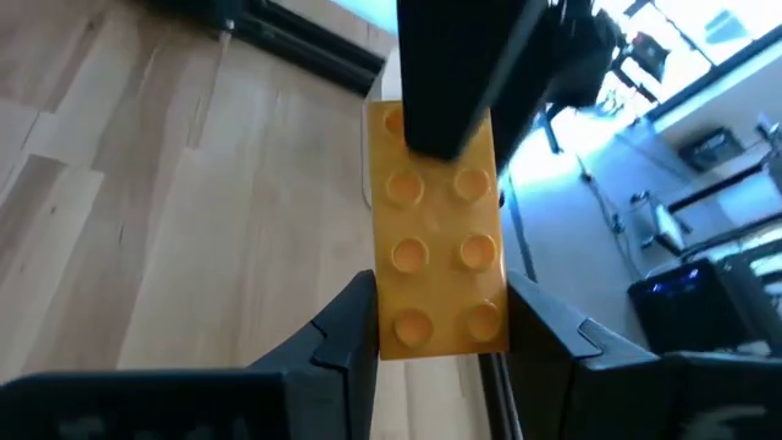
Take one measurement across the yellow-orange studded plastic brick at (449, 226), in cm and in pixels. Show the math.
Physical size: about 2.9 cm
Edges: (374, 231), (499, 224)
Size in pixels = sqrt((499 - 374)^2 + (231 - 224)^2) = 125 px
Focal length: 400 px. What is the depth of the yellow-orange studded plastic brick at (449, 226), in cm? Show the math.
Depth = focal length * physical size / size in pixels = 400 * 2.9 / 125 = 9.3 cm
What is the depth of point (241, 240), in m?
0.336
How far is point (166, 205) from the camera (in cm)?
31.3
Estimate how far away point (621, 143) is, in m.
4.008
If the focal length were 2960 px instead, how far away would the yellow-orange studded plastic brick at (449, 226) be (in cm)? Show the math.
Depth = focal length * physical size / size in pixels = 2960 * 2.9 / 125 = 68.7 cm
